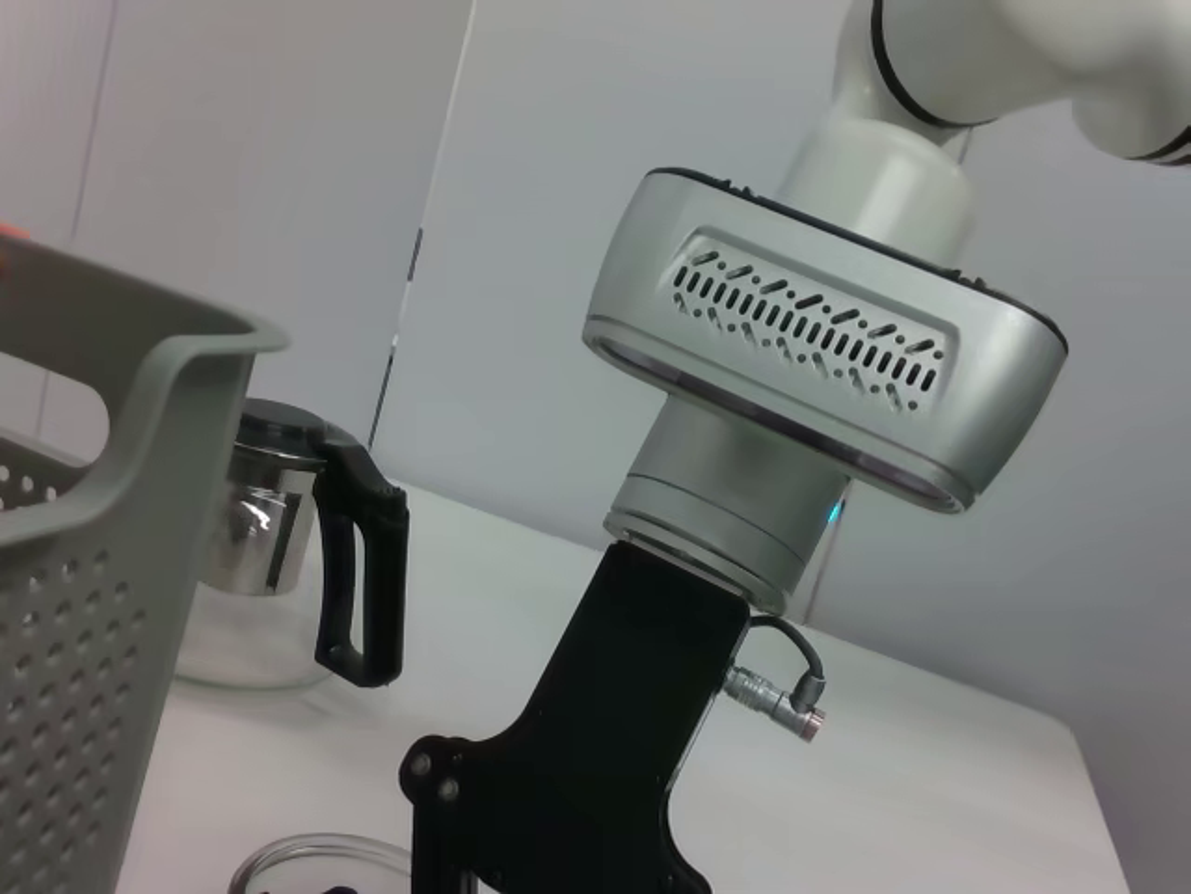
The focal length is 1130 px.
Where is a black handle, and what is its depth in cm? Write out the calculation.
Location: (354, 494)
Edges: (361, 446), (361, 686)
Span in the image = 686 - 446 = 240 px
Actual span ~ 10.9 cm
Distance = focal length * actual span / span in the image = 1130 * 10.9 / 240 = 51.3 cm
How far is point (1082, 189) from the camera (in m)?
0.81
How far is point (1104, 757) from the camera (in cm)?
86.9
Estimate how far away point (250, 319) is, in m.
0.32
